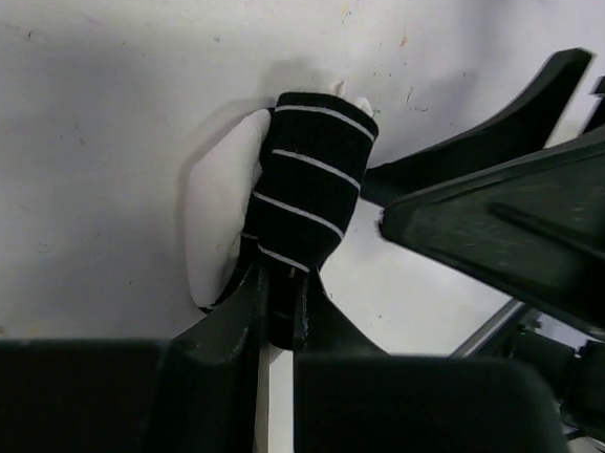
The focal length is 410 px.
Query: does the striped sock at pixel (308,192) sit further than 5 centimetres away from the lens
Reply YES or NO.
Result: YES
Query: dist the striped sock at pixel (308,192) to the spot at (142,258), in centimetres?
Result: The direct distance between the striped sock at pixel (308,192) and the spot at (142,258) works out to 5.9 centimetres.
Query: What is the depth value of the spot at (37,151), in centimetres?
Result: From the lens, the spot at (37,151) is about 10.7 centimetres away.
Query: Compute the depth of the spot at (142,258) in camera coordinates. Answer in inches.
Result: In this image, the depth of the spot at (142,258) is roughly 5.3 inches.
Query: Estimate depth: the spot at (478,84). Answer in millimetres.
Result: The spot at (478,84) appears at a camera distance of 272 millimetres.
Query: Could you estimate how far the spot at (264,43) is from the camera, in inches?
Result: In camera coordinates, the spot at (264,43) has a depth of 5.8 inches.
